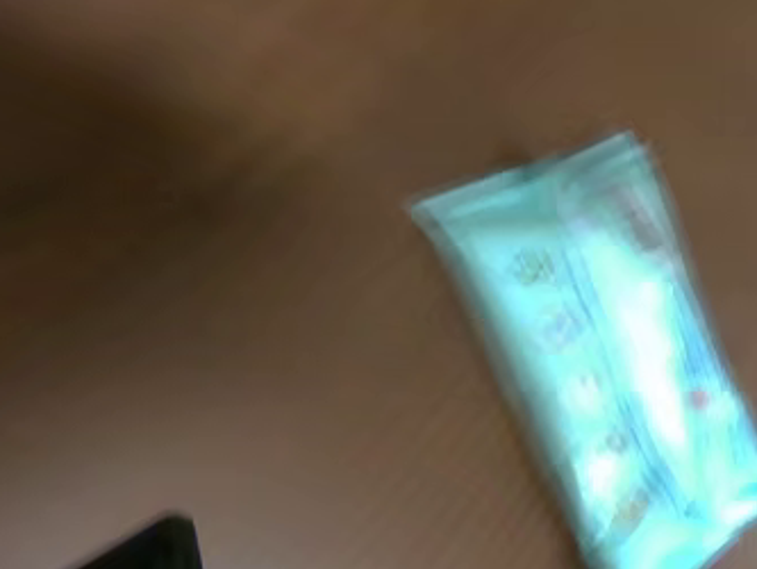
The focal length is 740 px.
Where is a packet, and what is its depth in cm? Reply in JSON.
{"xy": [553, 233], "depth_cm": 23.2}
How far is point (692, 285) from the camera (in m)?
0.287
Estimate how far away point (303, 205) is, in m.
0.194
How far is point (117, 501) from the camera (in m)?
0.157
